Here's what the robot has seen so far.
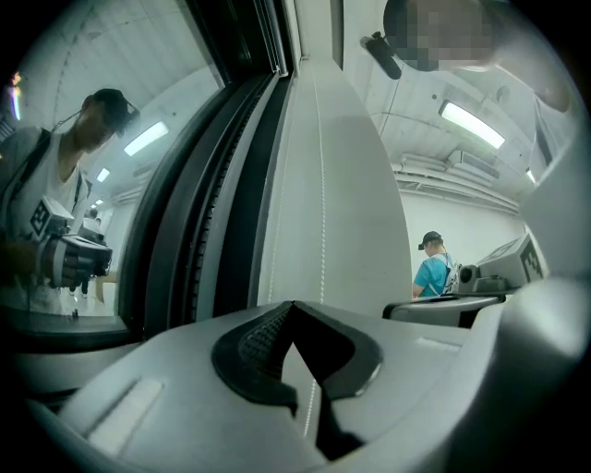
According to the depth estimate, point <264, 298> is 18.8cm from the camera.
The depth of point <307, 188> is 23.0cm.
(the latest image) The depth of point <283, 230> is 21.5cm.
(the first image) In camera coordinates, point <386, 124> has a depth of 119.2cm.
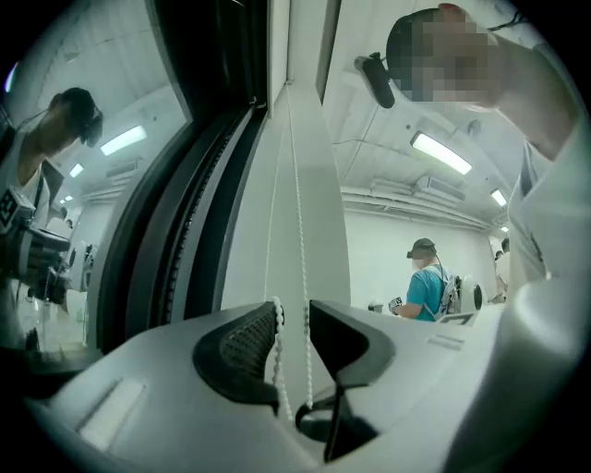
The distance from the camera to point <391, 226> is 217.7cm.
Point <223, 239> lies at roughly 22.2cm from the camera.
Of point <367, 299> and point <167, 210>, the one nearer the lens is point <167, 210>.
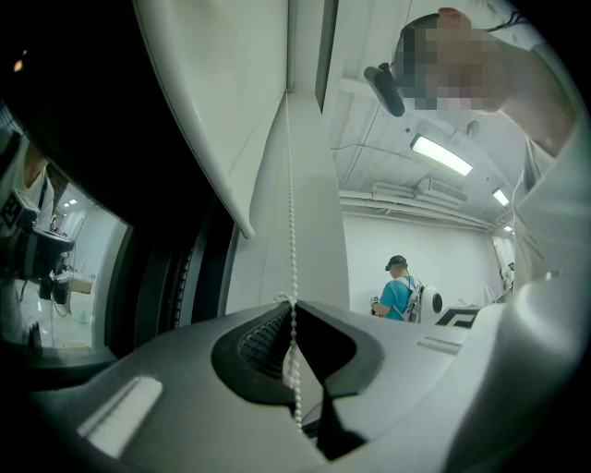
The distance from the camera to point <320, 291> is 24.2cm.
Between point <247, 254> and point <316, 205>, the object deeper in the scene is point <316, 205>.
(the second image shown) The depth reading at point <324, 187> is 31.7cm.
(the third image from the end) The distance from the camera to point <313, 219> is 21.3cm.
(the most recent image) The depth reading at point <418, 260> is 195.1cm.
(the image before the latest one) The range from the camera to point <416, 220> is 217.6cm.
